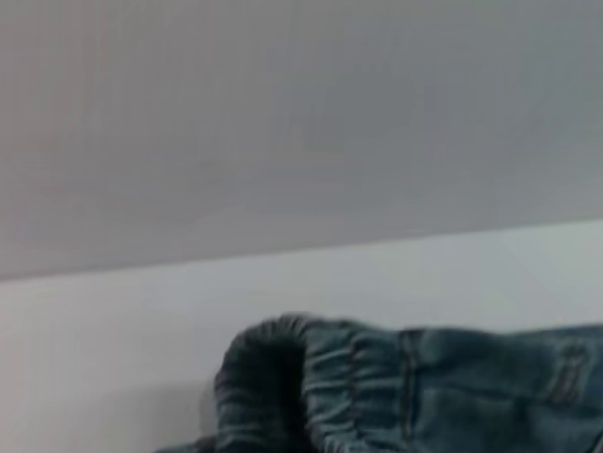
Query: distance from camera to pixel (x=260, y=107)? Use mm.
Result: 304 mm.
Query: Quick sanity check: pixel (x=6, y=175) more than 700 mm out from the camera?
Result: Nope.
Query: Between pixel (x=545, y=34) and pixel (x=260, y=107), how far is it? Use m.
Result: 0.126 m.
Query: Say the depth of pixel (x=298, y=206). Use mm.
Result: 347 mm.
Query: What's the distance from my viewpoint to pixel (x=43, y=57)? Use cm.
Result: 26.0 cm.
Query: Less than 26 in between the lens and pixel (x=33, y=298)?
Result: Yep.
